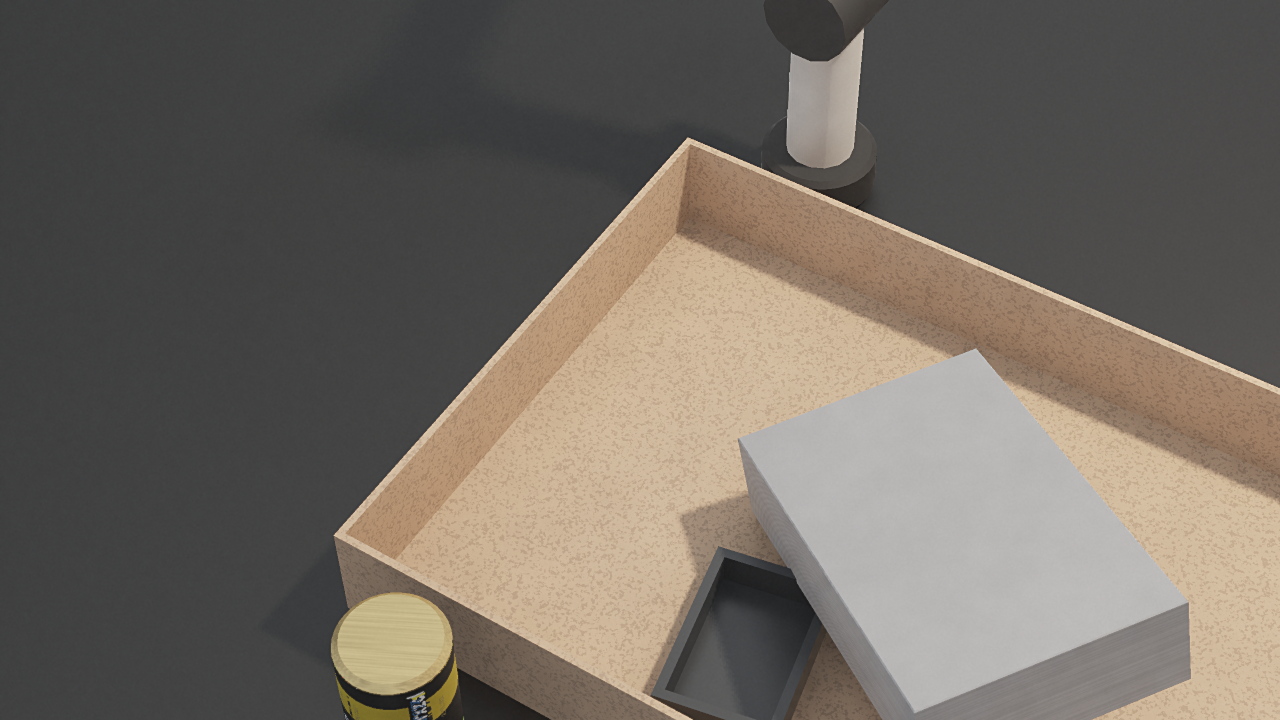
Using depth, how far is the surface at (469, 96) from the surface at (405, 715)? 0.61 m
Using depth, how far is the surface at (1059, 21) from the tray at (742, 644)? 0.64 m
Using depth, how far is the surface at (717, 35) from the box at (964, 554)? 0.60 m
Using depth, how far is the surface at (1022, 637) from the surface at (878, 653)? 0.08 m
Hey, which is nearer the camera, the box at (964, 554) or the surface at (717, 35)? The box at (964, 554)
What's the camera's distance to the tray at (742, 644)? 1.31 m
